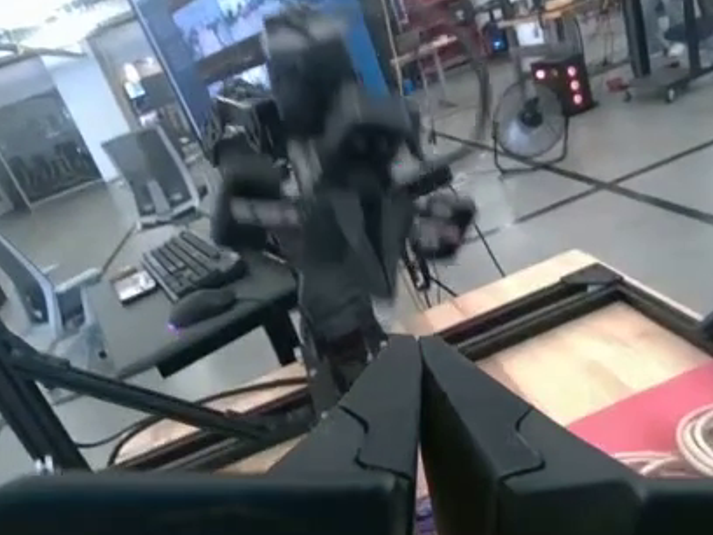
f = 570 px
Taking depth into account, pixel 350,284 and pixel 193,93 are 1.11 m apart.
From the lens, pixel 642,168 is about 3.50 m away.
Pixel 84,76 sits 4.53 m from the camera.
Pixel 131,294 is at a depth of 1.23 m.
